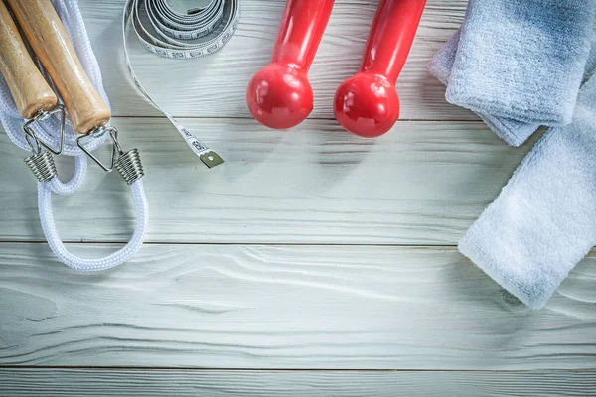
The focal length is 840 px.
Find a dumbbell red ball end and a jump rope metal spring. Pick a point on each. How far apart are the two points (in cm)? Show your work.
Dumbbell red ball end: pixel (279, 96), depth ~ 70.8 cm
Jump rope metal spring: pixel (130, 166), depth ~ 73.6 cm
Difference in the image plane ~ 14.3 cm
Depth difference = 73.6 - 70.8 = 2.8 cm
Straight-line distance = sqrt(difference in the image plane**2 + depth difference**2) = sqrt(14.3**2 + 2.8**2) = 14.6 cm
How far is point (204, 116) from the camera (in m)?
0.786
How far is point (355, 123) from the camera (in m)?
0.719
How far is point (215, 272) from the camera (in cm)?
76.3
